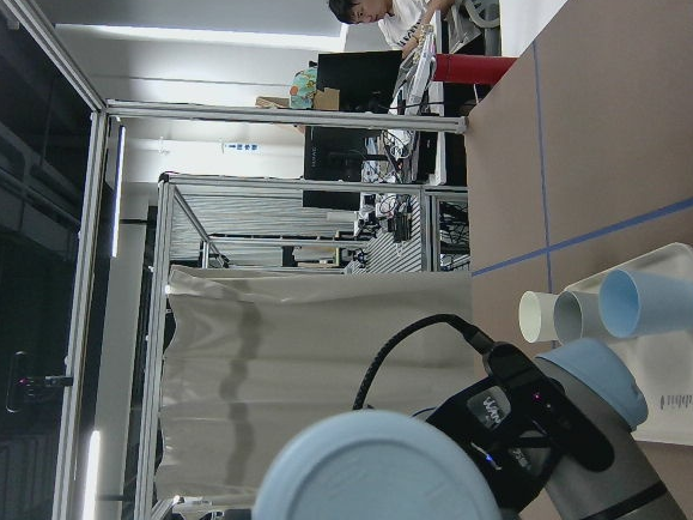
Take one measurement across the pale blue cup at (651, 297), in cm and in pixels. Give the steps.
True span ≈ 6.6 cm
Edge pixels: (651, 273), (651, 333)
Apparent span = 333 − 273 = 60 px
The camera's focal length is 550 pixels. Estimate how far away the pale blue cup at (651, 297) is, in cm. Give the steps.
Depth = focal length × true span ÷ apparent span = 550 × 6.6 ÷ 60 = 60.5 cm
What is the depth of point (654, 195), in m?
0.690
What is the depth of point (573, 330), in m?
0.738
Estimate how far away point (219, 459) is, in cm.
180.0
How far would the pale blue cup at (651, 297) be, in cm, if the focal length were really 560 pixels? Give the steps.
Depth = focal length × true span ÷ apparent span = 560 × 6.6 ÷ 60 = 61.6 cm
